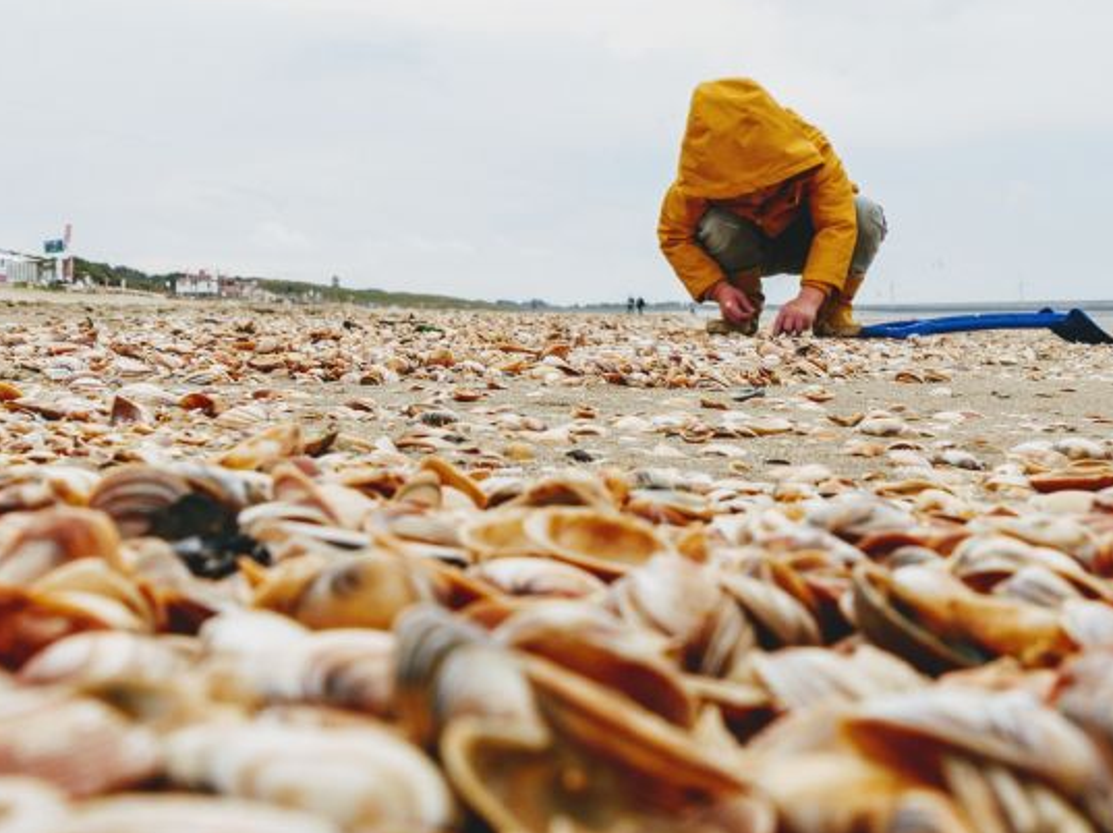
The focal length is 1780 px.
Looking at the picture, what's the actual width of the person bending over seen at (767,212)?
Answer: 0.47m
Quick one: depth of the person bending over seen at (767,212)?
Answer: 4.39m
